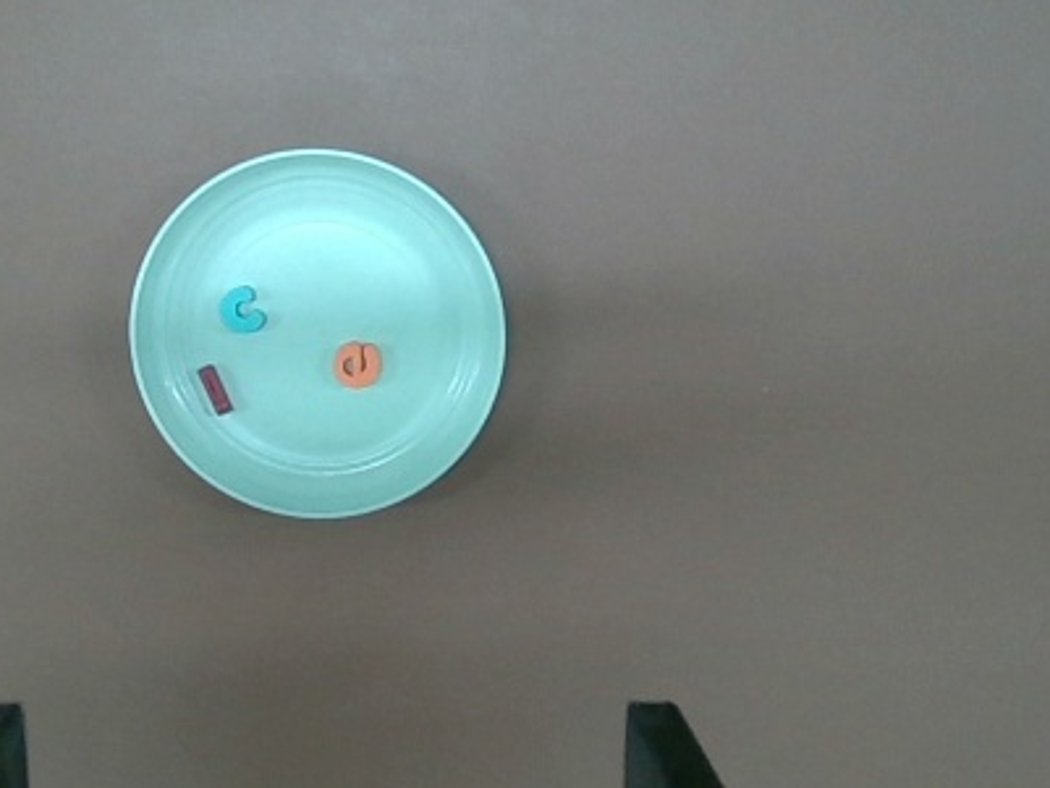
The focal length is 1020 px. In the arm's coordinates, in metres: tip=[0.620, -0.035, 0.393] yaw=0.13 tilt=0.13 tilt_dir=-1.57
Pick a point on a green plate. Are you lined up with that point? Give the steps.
Green plate: pixel (352, 252)
Going straight down, the gripper lands at: (385, 297)
Offset right in the image ≈ -0.018 m
Offset up in the image ≈ 0.025 m
Image right, in the arm's axes = (cos(yaw), sin(yaw)) = (cos(0.13), sin(0.13)) = (0.992, 0.130)
Image up, in the arm's axes = (-sin(yaw), cos(yaw)) = (-0.130, 0.992)
Move = offset right × image right + offset up × image up = -0.018 × (0.992, 0.130) + 0.025 × (-0.130, 0.992) = (-0.021, 0.022) m
New position = tip + move = (0.620, -0.035) + (-0.021, 0.022) = (0.599, -0.013) m
Length of the move = √((-0.021)² + 0.022²) = 0.030 m
Lined up (within 0.02 m)? 0.030 ≥ 0.02, so no
